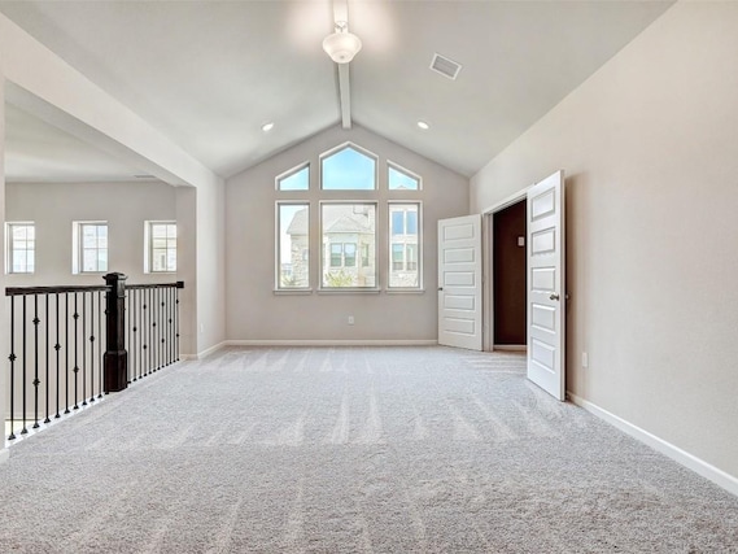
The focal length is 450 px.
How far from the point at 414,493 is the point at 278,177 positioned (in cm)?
550

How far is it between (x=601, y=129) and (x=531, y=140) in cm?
130

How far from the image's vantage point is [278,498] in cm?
204

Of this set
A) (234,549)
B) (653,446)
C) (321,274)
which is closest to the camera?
(234,549)

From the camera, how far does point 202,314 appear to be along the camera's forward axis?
573 cm

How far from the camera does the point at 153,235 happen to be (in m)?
7.12

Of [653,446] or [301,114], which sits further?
[301,114]

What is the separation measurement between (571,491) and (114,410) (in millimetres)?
3160

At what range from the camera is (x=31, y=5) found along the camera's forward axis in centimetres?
246

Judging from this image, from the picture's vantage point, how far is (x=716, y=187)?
2.30 metres

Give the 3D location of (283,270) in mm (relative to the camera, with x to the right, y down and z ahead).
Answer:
(-1312, -97, 6779)

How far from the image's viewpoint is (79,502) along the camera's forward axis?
1.97 metres

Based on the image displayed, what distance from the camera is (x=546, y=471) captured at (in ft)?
7.75

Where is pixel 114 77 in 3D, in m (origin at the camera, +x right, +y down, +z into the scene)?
(-1.95, -1.53, 3.35)

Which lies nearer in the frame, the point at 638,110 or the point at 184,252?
the point at 638,110

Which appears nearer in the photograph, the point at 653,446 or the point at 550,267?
the point at 653,446

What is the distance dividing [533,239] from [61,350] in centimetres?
706

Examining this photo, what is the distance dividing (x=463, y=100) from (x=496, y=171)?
1.34 metres

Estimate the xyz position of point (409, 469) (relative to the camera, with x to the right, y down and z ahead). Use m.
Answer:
(0.21, 1.02, 2.38)

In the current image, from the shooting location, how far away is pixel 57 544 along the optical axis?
1.66m

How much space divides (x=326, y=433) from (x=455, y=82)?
3369 millimetres

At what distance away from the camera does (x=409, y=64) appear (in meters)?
4.29

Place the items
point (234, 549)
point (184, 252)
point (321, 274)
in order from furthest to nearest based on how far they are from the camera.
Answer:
point (321, 274)
point (184, 252)
point (234, 549)
